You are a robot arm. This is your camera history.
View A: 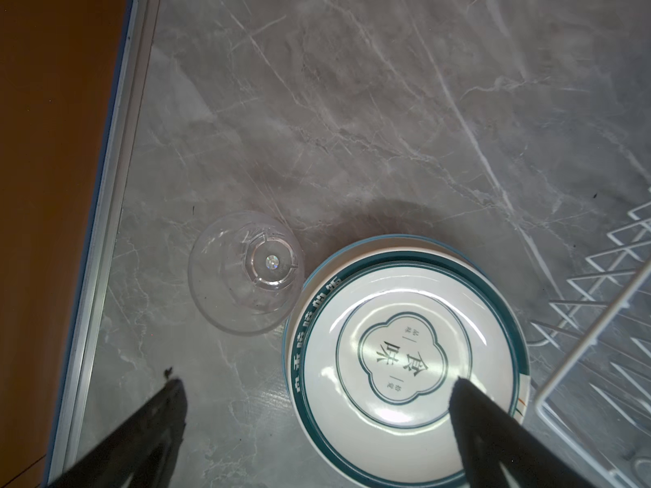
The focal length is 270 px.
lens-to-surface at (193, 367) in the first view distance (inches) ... 11.4
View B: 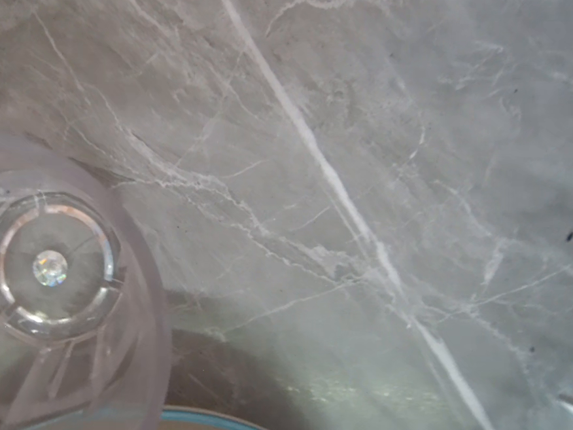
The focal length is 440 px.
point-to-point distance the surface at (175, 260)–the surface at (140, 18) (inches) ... 3.6
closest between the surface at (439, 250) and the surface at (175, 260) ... surface at (175, 260)
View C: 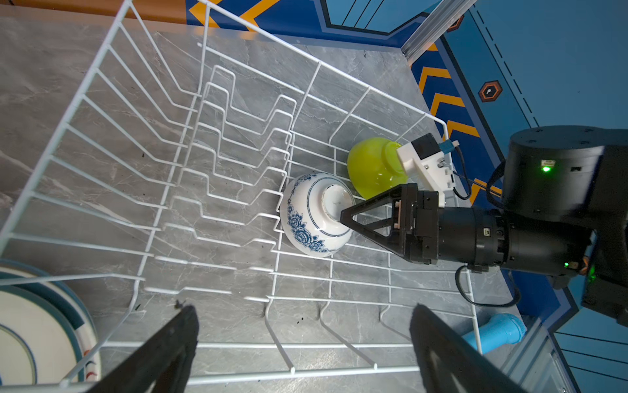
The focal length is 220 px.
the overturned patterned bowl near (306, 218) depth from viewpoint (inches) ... 10.5
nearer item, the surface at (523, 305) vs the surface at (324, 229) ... surface at (324, 229)
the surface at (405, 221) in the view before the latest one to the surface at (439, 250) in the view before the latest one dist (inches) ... 0.8
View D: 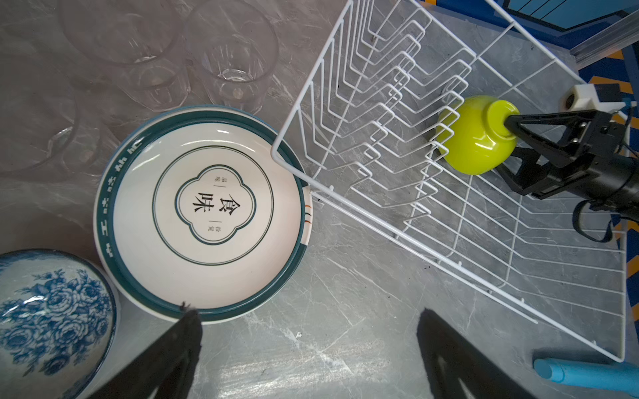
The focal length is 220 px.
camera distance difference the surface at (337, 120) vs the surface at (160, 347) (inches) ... 10.3
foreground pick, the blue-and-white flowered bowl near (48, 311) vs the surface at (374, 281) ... blue-and-white flowered bowl near (48, 311)
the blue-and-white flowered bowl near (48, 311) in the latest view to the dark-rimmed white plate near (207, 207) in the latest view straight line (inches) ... 6.3
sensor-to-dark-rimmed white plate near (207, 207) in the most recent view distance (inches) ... 9.2
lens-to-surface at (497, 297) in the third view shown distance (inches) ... 19.4
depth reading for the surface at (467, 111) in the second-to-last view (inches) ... 22.7
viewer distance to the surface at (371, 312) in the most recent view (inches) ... 11.8
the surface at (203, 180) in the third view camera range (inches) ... 11.8
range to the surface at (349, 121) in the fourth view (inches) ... 13.1
